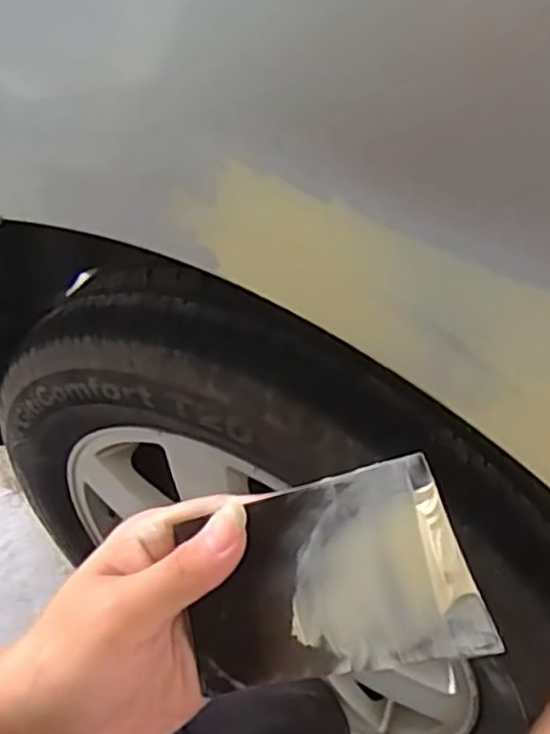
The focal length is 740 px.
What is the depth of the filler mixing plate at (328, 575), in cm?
28.0
